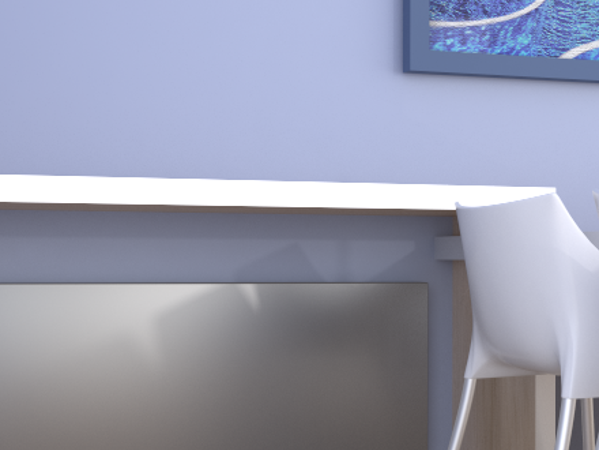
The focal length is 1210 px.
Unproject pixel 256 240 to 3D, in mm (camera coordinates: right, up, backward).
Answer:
(-122, -44, -3398)

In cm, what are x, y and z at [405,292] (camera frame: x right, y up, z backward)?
(30, -19, -346)

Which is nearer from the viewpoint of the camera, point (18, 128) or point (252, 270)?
point (18, 128)

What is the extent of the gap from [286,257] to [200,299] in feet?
1.01

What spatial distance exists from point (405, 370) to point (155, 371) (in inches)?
28.7

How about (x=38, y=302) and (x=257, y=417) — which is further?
(x=257, y=417)

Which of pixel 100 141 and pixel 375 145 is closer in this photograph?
pixel 100 141

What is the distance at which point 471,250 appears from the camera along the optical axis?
9.17ft

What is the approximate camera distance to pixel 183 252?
3.32 m

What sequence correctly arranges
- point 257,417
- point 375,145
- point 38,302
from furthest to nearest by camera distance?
1. point 375,145
2. point 257,417
3. point 38,302

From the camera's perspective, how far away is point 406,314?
3463 mm

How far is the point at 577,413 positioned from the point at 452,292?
22.3 inches

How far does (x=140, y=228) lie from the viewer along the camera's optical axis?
10.8 ft

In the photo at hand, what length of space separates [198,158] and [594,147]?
4.16 feet

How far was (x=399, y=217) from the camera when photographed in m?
3.55

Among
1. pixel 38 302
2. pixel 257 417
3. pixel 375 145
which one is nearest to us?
pixel 38 302

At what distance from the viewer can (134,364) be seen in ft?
10.4

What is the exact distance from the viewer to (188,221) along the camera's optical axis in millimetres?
3330

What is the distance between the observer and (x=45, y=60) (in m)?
3.20

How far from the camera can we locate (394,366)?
11.3 feet

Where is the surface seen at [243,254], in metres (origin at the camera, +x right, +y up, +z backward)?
(-0.16, -0.08, -3.38)

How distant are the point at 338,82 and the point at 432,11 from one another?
0.34 meters

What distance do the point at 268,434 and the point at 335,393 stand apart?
22cm
